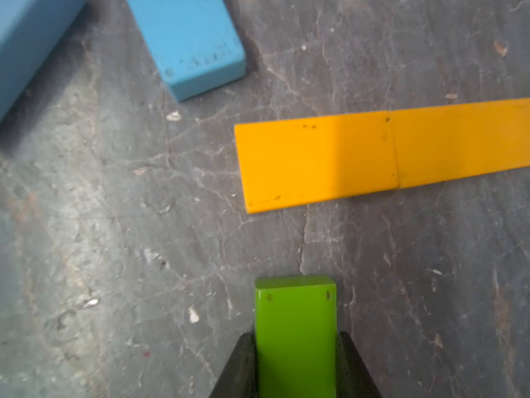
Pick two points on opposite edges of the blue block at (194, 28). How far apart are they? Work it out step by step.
Physical span ≈ 2.8 cm
Endpoints: (149, 48), (228, 14)
Span in pixels = sqrt((228 - 149)^2 + (48 - 14)^2) = 86 px
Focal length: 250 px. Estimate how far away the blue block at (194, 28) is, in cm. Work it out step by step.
Depth = focal length * physical span / span in pixels = 250 * 2.8 / 86 = 8.1 cm
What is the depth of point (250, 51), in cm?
10.2
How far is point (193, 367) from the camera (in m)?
0.098
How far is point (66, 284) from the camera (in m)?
0.088
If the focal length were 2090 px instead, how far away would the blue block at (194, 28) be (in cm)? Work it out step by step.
Depth = focal length * physical span / span in pixels = 2090 * 2.8 / 86 = 68.0 cm
